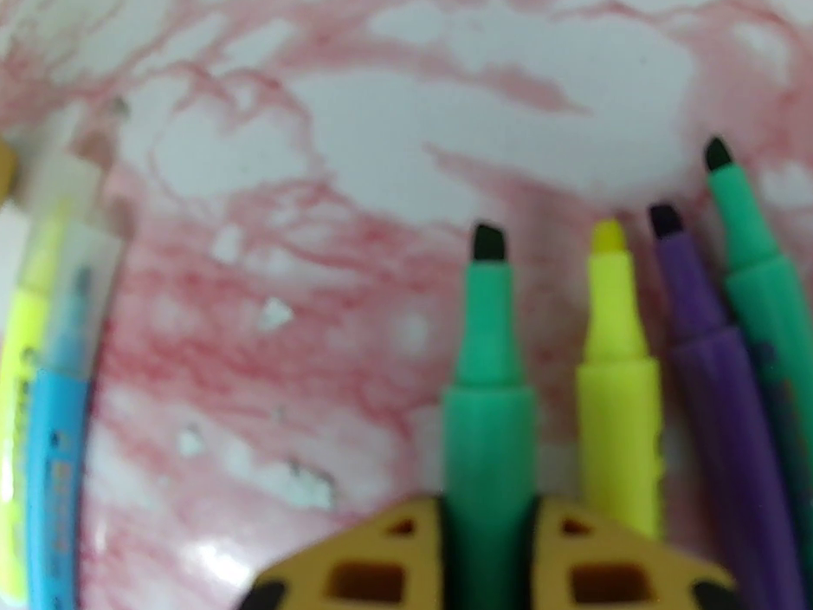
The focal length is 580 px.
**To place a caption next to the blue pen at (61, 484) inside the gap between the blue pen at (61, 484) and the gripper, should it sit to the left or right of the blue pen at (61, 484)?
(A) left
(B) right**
(B)

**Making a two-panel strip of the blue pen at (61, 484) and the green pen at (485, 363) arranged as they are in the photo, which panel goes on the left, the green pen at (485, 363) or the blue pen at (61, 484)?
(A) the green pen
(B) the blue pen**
(B)

